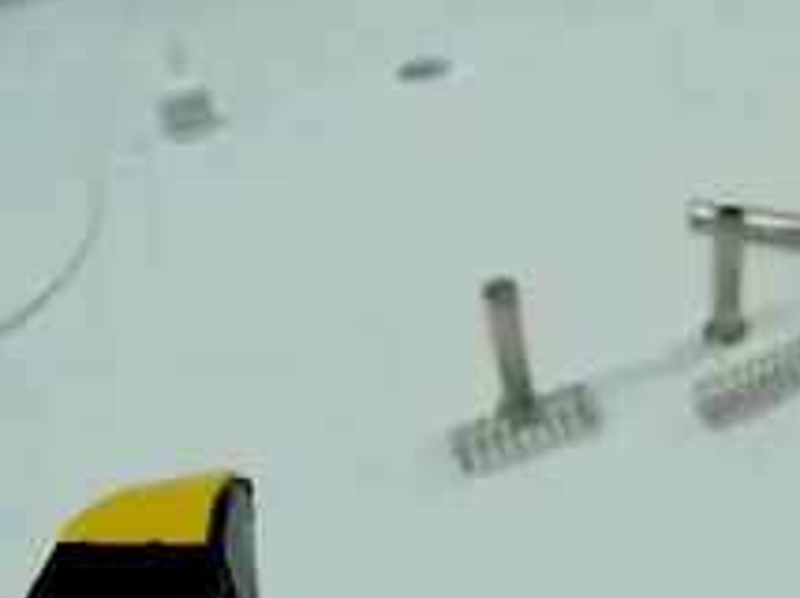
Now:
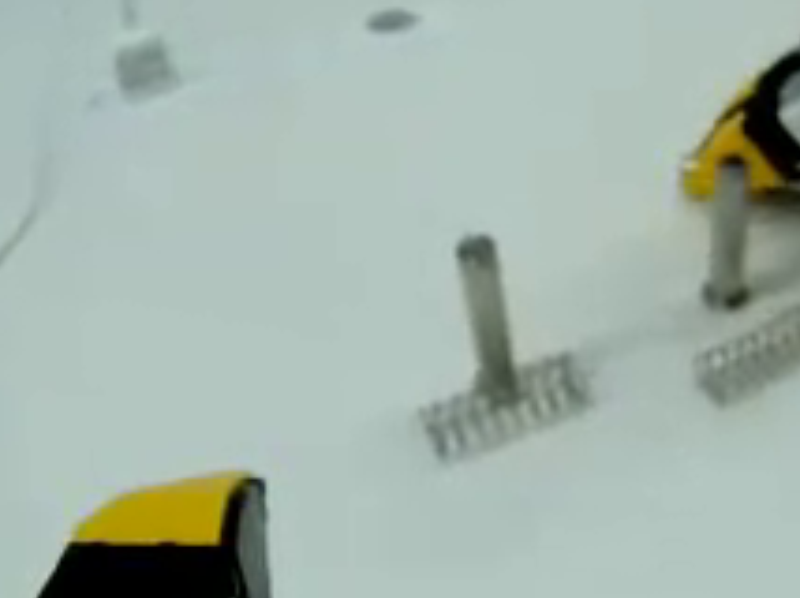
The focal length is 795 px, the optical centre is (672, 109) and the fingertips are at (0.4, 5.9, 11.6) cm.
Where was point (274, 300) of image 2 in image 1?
[313, 333]
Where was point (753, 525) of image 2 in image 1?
[745, 534]
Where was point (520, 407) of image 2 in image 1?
[538, 429]
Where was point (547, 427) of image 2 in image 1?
[562, 447]
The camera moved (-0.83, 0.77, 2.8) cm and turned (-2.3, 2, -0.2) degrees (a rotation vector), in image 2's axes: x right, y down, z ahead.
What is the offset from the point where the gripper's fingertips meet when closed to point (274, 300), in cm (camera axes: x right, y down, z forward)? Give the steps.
In image 1: (313, 333)
Lens distortion: too large to triangulate
Depth ≈ 26.8 cm
Right of the camera ≈ -15.0 cm
Down from the camera ≈ 7.2 cm
From the fingertips = (right, down, depth) - fingertips = (-15.0, 7.2, 26.8) - (0.4, 5.9, 11.6) = (-15.4, 1.3, 15.2) cm
Between the fingers? no
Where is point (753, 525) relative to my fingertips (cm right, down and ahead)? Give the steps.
In image 1: (745, 534)
Lens distortion: large, but it mostly cancels out here
Corrected for the turn = (745, 534) rotated by (2.3, -2, 0.2) degrees = (715, 493)
Disparity in x = 715 - 753 = -38 px
Pixels from centre = 715 - 672 = 43 px
Depth = (focal length * move right - pixels from centre * move ahead) / disparity = (795 * (-0.83) - 43 * 2.8) / (-38) = (-659.85 - 120.4) / (-38) = -780.25 / (-38) = 20.5 cm
Right of the camera ≈ 2.3 cm
Down from the camera ≈ 11.9 cm
From the fingertips = (right, down, depth) - fingertips = (2.3, 11.9, 20.5) - (0.4, 5.9, 11.6) = (1.9, 6.0, 8.9) cm
Between the fingers? no
